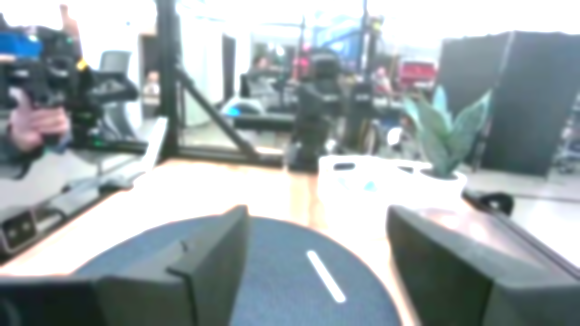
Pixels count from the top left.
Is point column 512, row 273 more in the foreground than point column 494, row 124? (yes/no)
Yes

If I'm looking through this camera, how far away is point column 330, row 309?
The camera is 32.2 centimetres from point column 330, row 309.

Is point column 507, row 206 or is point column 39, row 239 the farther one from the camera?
Looks like point column 507, row 206.

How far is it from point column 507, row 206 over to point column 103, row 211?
79.2 centimetres

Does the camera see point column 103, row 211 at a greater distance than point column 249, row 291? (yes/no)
Yes

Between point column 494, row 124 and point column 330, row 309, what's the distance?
~434.1 centimetres

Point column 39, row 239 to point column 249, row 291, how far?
I get 30.1 centimetres.

